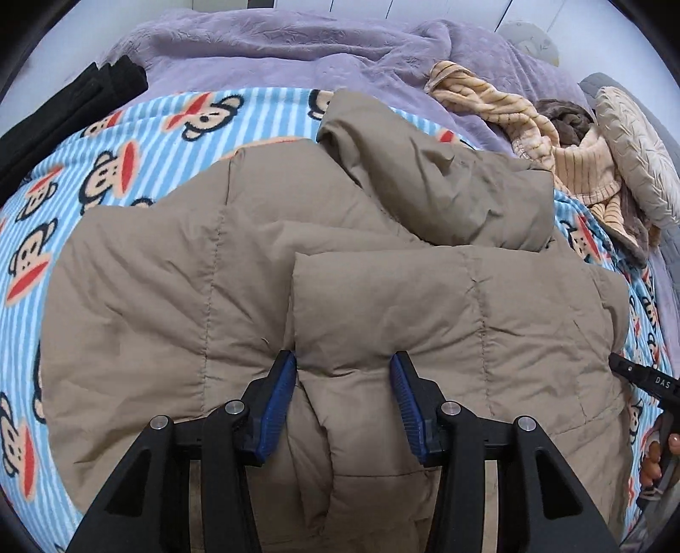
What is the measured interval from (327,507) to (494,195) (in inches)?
9.08

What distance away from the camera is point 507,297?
0.404 feet

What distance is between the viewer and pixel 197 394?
3.54 inches

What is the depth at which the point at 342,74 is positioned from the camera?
10.55 inches

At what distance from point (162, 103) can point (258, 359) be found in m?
0.290

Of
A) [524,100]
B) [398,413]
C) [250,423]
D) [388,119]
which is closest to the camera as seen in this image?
[250,423]

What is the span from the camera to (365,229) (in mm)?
138

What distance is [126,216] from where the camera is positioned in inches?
3.70

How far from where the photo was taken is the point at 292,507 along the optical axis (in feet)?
0.258

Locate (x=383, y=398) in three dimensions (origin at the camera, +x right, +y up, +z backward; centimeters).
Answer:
(1.7, -4.4, -9.9)

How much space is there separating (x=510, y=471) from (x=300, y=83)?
15.49 inches

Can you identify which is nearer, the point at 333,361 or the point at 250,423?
the point at 250,423

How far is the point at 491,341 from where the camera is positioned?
0.368 ft

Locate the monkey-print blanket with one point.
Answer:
(128, 141)

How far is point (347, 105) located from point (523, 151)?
345mm

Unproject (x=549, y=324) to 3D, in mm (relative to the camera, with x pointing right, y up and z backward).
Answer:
(127, -21, -123)

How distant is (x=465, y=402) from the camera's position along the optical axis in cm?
10.2

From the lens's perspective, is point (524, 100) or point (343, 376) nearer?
point (343, 376)
